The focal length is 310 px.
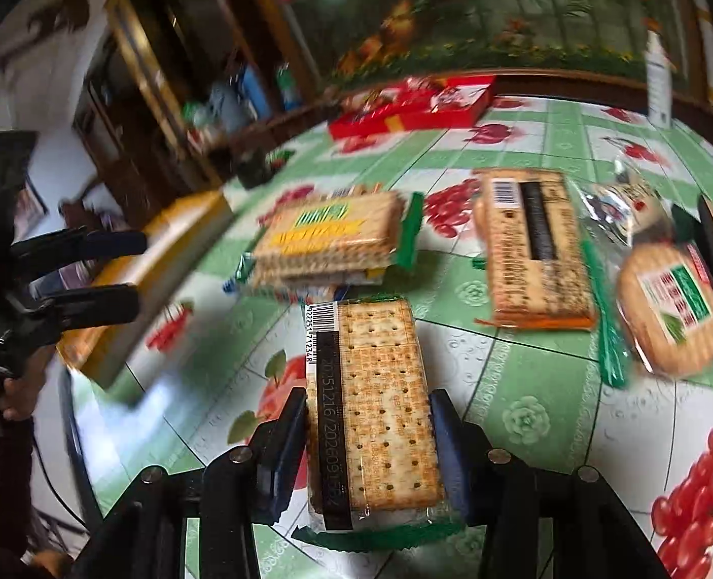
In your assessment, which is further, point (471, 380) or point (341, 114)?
point (341, 114)

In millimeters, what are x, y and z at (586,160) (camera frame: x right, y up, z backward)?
(240, 143, -243)

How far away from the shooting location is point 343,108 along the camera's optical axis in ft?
1.779

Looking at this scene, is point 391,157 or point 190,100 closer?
point 391,157

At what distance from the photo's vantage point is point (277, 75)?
1340mm

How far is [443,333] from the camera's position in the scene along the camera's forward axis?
162 millimetres

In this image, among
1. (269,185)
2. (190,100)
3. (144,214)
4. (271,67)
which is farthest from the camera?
(190,100)

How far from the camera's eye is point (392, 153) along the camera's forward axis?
38.6 centimetres

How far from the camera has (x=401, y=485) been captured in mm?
85

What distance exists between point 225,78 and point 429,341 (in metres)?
2.088

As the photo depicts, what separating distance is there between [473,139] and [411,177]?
128 mm

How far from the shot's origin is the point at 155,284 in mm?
299

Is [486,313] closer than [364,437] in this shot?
No

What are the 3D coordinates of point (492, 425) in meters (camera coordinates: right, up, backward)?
(0.060, -0.059, -0.118)

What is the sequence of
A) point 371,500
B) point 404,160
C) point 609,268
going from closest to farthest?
point 371,500 → point 609,268 → point 404,160

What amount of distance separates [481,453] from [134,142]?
13.887 feet

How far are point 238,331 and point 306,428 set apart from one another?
0.471 feet

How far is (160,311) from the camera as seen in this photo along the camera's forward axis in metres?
0.308

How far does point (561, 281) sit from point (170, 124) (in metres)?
2.612

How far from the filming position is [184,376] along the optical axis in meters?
0.211

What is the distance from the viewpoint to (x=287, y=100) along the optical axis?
1454 mm

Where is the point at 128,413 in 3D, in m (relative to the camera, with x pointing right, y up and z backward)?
(-0.204, -0.104, -0.204)

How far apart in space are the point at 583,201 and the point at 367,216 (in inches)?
5.57
